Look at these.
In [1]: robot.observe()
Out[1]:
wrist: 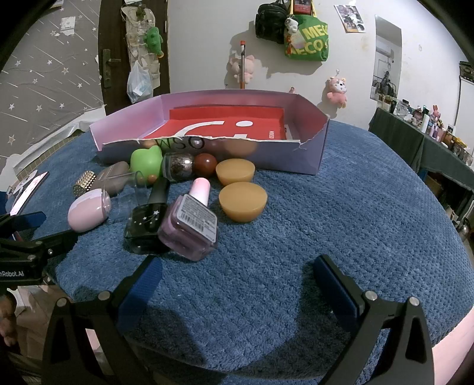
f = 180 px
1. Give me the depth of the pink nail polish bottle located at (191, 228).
approximately 3.9 inches
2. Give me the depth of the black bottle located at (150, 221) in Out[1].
approximately 4.6 inches
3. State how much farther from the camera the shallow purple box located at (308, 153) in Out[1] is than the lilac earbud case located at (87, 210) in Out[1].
approximately 2.1 inches
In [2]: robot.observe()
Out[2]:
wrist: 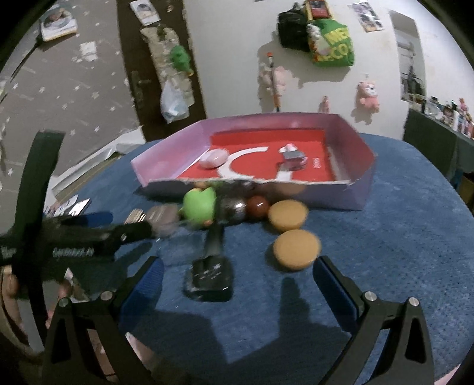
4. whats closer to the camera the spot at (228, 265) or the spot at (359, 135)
the spot at (228, 265)
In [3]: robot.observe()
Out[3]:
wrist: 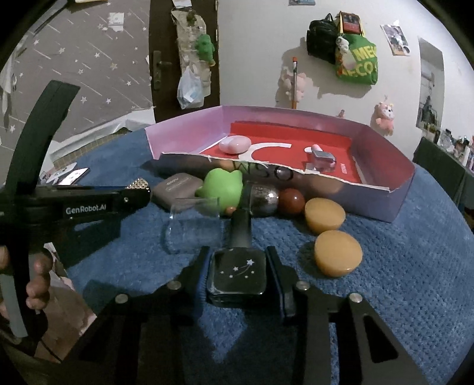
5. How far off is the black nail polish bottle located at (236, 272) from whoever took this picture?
approximately 3.9 inches
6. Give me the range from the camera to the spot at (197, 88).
approximately 38.8 inches
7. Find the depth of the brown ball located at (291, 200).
approximately 6.0 inches
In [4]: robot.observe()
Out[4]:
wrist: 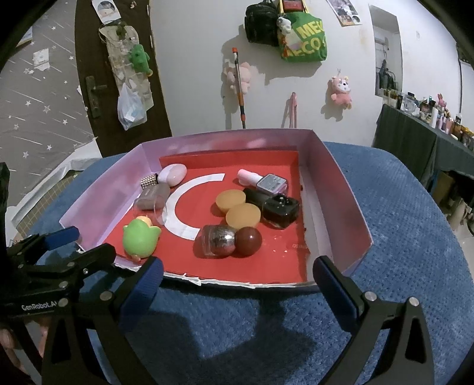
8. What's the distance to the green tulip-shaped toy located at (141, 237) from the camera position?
approximately 6.7 inches
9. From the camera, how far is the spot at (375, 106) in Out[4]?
approximately 38.5 inches
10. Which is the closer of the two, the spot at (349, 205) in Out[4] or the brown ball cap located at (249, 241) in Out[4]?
the spot at (349, 205) in Out[4]
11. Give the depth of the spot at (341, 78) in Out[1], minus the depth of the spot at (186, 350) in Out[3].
36.1 inches
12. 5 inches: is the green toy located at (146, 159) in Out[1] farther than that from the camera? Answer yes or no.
yes
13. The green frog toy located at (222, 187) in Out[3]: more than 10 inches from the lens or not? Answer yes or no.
no
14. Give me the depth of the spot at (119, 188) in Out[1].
approximately 6.5 inches
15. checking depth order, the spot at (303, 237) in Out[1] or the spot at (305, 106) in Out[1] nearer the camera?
the spot at (303, 237) in Out[1]
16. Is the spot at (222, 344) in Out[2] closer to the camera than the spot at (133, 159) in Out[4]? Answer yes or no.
yes
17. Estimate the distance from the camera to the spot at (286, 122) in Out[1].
approximately 13.2 inches
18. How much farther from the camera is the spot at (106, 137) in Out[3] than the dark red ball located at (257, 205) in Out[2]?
17.2 inches
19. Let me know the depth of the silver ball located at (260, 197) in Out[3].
approximately 6.2 inches
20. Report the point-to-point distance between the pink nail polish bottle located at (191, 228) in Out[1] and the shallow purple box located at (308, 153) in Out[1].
approximately 5.6 inches
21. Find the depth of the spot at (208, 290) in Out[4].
approximately 6.0 inches
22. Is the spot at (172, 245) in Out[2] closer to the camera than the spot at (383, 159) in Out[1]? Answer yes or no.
yes
